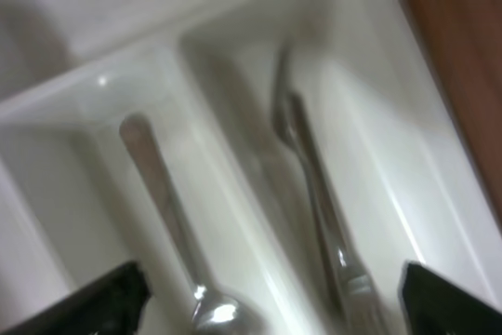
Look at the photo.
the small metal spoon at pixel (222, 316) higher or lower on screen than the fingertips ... lower
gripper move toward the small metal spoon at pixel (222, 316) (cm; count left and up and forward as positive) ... [3.3, -10.7, 7.2]
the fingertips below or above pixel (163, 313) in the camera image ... above
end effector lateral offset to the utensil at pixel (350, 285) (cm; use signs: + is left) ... -5.6
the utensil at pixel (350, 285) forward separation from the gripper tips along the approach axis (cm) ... 8.7
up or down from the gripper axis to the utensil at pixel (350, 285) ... down
